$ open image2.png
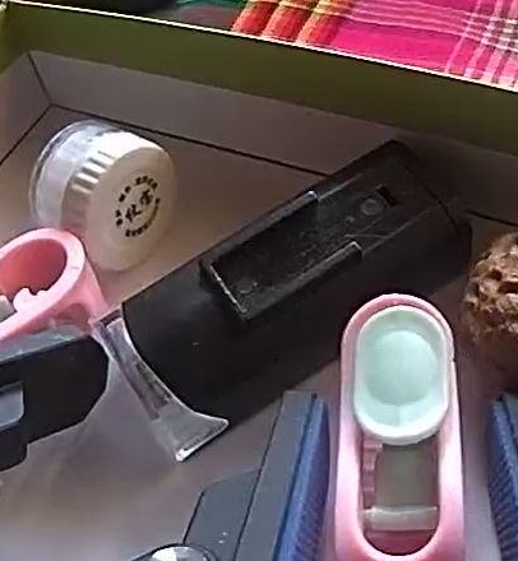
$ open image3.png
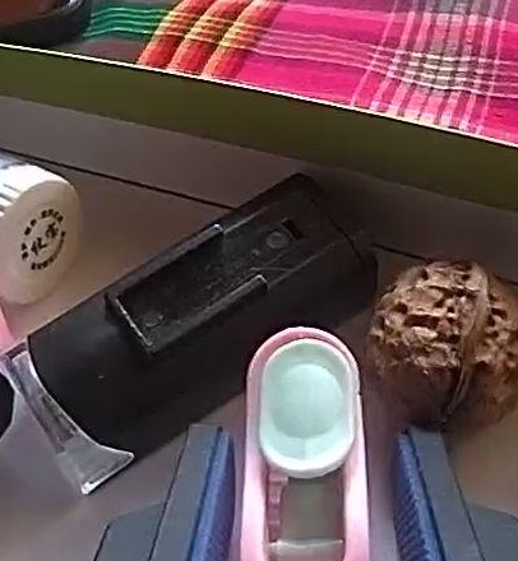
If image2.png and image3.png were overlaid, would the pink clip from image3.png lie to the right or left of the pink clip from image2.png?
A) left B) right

A) left

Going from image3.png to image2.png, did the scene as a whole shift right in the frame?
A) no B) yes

B) yes

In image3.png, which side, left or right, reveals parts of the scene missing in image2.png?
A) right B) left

A) right

